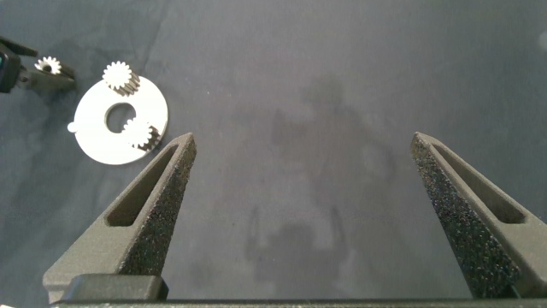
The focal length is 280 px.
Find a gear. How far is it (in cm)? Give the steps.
Location: (122, 80)
Endpoints: (111, 88), (130, 69)
Apparent size = √((130 - 111)² + (88 - 69)²) = 27 px
Physical size ≈ 3.7 cm
Depth = focal length · physical size / apparent size = 280 · 3.7 / 27 = 38.4 cm
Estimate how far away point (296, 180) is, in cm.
38.5
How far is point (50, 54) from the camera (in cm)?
44.1
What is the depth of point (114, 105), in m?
0.41
